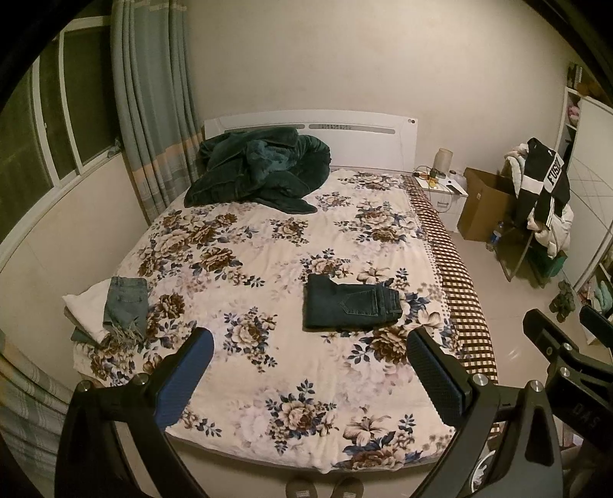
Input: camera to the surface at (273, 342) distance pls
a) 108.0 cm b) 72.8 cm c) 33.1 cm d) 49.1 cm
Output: b
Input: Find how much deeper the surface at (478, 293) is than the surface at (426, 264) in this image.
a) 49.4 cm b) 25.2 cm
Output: a
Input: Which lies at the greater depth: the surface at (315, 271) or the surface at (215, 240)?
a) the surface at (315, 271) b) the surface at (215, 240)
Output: b
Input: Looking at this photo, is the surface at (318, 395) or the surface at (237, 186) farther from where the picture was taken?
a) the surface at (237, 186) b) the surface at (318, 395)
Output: a
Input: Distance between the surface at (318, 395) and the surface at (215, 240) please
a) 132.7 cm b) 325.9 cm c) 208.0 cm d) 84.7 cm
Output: d
